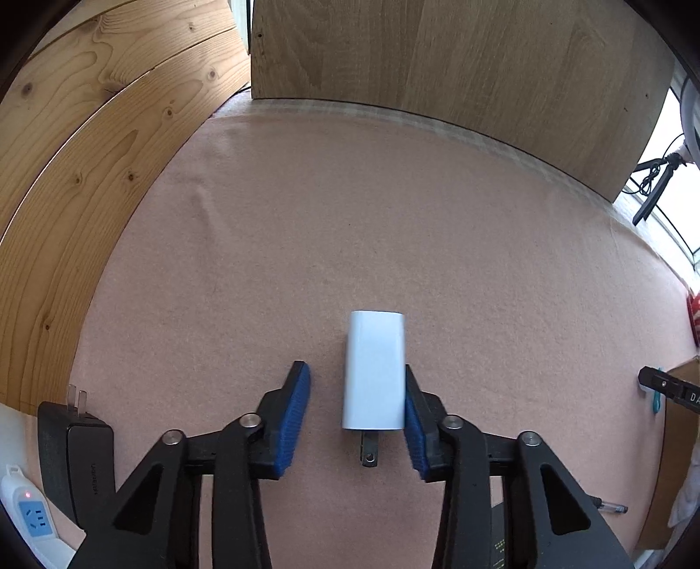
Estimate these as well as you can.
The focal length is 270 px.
Operator: Tell me the distance between the camera and the point at column 360, row 227.
Robot: 18.0 cm
Operator: What is the distance between the camera and the point at column 290, row 516?
Robot: 10.4 cm
Operator: Quick one: the point at column 309, row 374 or the point at column 246, row 87, which is farther out from the camera?
Robot: the point at column 246, row 87
Operator: Distance from camera: which is greater, the point at column 355, row 347 or the point at column 355, row 303?
Robot: the point at column 355, row 303
Operator: Estimate the camera's range to the point at column 327, row 321.
Robot: 15.1 cm
Operator: The point at column 360, row 227 to the point at column 290, row 516, how far?
Robot: 18.3 cm
Operator: What is the distance between the point at column 355, row 347 and the point at column 246, row 87, measured point to point?
Robot: 38.4 cm
